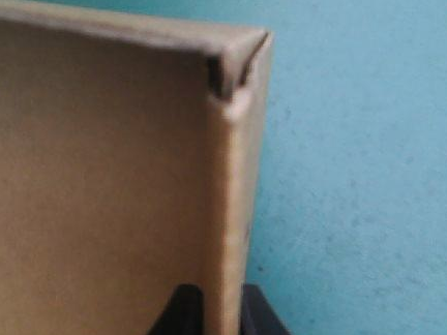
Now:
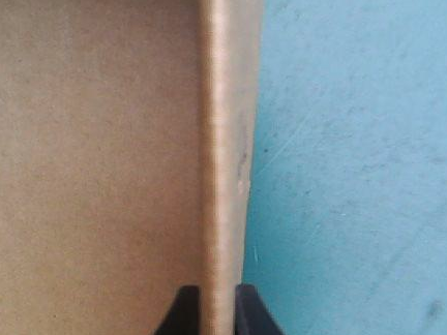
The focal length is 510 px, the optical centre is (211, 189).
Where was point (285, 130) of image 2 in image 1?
[277, 248]
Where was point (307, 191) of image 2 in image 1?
[309, 323]
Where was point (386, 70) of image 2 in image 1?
[394, 175]
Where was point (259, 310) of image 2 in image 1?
on the gripper
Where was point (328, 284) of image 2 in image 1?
out of view
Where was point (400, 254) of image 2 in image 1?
out of view
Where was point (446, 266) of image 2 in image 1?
out of view
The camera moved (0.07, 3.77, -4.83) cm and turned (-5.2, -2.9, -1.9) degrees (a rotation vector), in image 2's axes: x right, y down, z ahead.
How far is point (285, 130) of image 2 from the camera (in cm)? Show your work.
Same point in image 1: (277, 248)
Lens distortion: small
With the camera's turn undone = (277, 248) rotated by (5.2, 2.9, 1.9) degrees = (302, 204)
Disparity in y = 204 − 130 = 74 px
Pixels from centre = 204 − 189 = 15 px
Depth = (focal length × move down − pixels from centre × move ahead) / disparity = (510 × 3.77 − 15 × (-4.83)) / 74 = (1922.7 − (-72.45)) / 74 = 1995.15 / 74 = 27.0 cm
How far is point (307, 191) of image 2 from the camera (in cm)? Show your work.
Same point in image 1: (309, 323)
Lens distortion: small
With the camera's turn undone = (309, 323) rotated by (5.2, 2.9, 1.9) degrees = (330, 279)
Disparity in y = 279 − 191 = 88 px
Pixels from centre = 279 − 189 = 90 px
Depth = (focal length × move down − pixels from centre × move ahead) / disparity = (510 × 3.77 − 90 × (-4.83)) / 88 = (1922.7 − (-434.7)) / 88 = 2357.4 / 88 = 26.8 cm
